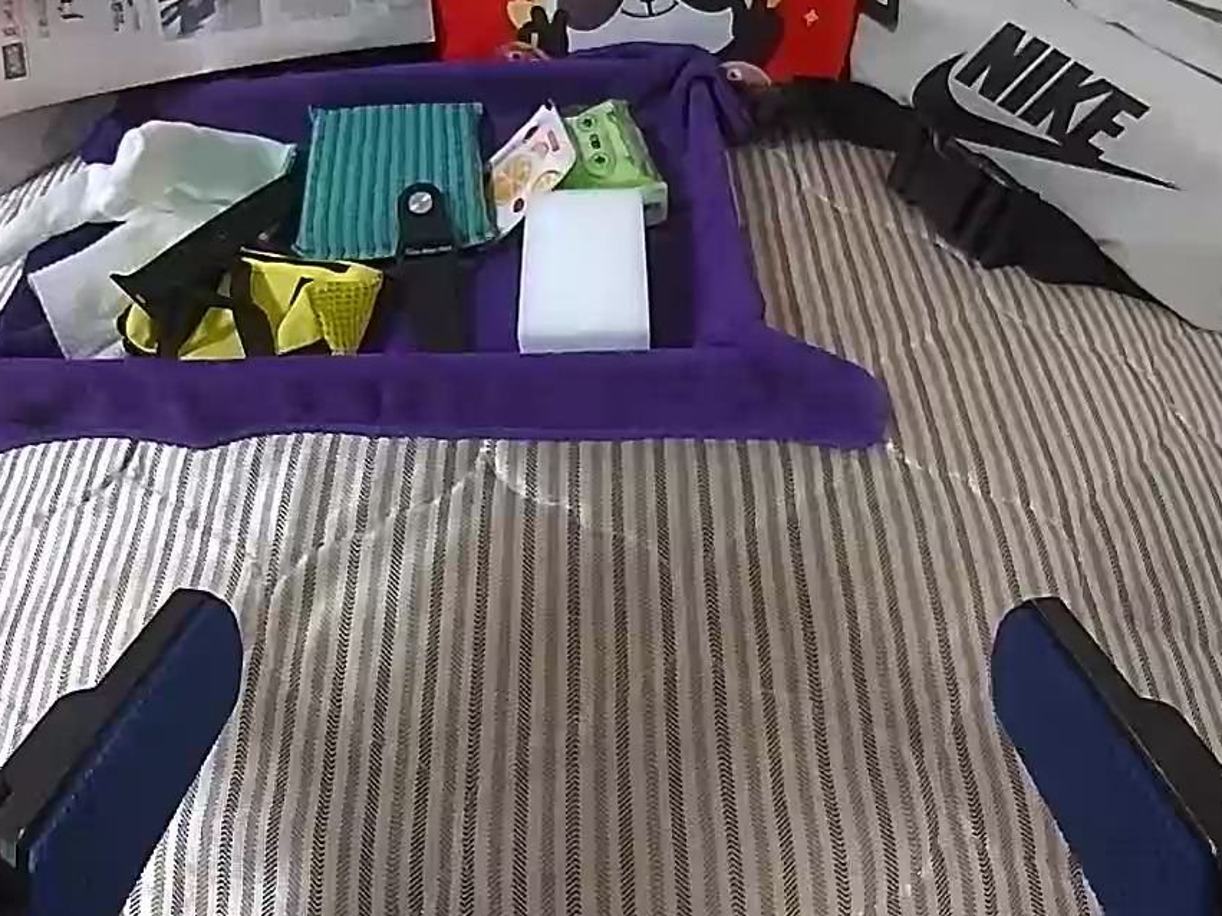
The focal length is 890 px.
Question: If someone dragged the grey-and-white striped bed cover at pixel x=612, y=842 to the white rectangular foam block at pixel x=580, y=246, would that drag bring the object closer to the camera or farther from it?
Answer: farther

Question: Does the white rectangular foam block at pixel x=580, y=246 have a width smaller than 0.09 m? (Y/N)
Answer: Y

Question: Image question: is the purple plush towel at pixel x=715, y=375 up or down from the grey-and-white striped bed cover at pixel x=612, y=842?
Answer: up

